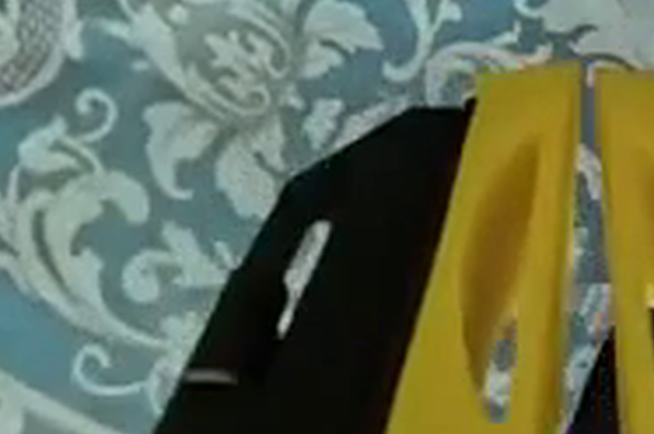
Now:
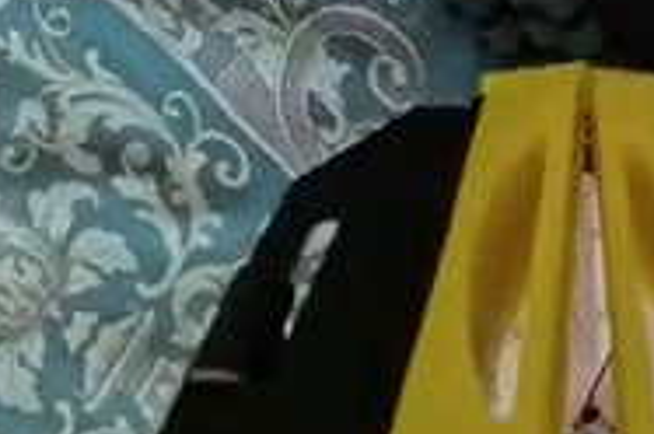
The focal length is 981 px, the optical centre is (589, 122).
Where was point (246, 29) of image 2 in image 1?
out of view
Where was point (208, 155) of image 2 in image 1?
out of view
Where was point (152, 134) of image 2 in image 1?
out of view
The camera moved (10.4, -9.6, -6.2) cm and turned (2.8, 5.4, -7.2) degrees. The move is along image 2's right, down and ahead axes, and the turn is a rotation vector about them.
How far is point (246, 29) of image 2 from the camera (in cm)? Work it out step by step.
Match in image 1: out of view, so can't triangulate
Depth by eye ≈ 50.0 cm
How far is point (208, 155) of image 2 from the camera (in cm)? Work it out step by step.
Match in image 1: out of view, so can't triangulate
Depth by eye ≈ 48.2 cm
